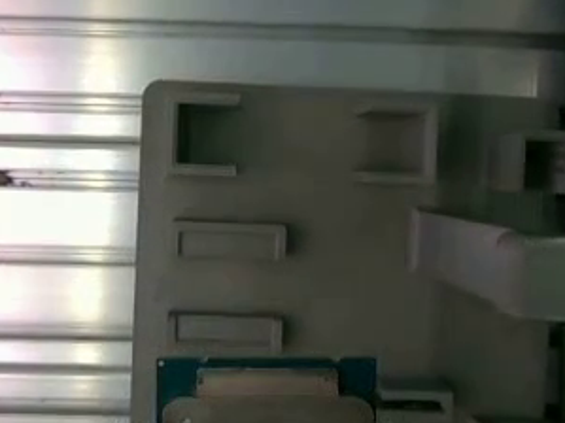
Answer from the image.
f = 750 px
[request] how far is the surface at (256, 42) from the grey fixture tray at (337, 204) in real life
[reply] approx. 9.4cm
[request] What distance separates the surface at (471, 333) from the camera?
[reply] approx. 40.3cm
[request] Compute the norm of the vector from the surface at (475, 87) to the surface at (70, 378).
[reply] approx. 26.1cm
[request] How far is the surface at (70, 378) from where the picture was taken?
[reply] approx. 38.8cm
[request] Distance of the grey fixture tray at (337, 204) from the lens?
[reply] approx. 38.9cm
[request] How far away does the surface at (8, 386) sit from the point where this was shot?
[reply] approx. 38.5cm
